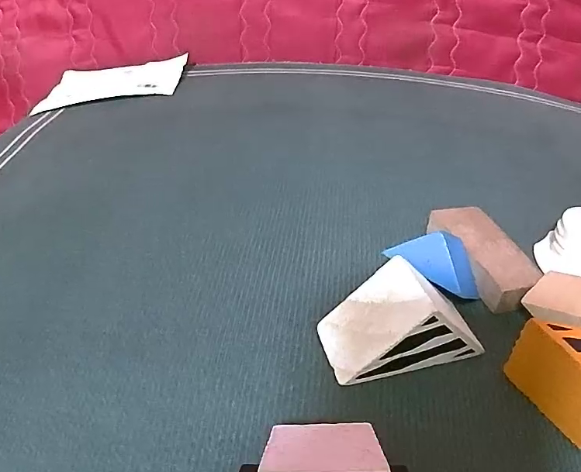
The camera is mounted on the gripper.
Q: What's the range from the camera to pixel 20,6?
A: 11.8 inches
B: 18.3 inches
A: B
Q: Which has the lower depth value, pixel 415,132 or pixel 298,99?
A: pixel 415,132
B: pixel 298,99
A: A
Q: what's the real distance pixel 415,132 to pixel 3,178
A: 5.7 inches
B: 2.8 inches
C: 11.8 inches
D: 1.3 inches
A: C
Q: depth from camera for pixel 541,1
A: 17.2 inches
B: 11.9 inches
A: A
Q: How far is it from pixel 298,99 over to pixel 20,6?
A: 14.9 inches
B: 10.4 inches
C: 21.3 inches
D: 30.5 inches
A: A
Q: closest to cam between pixel 241,125 and pixel 337,24?
A: pixel 241,125
B: pixel 337,24
A: A
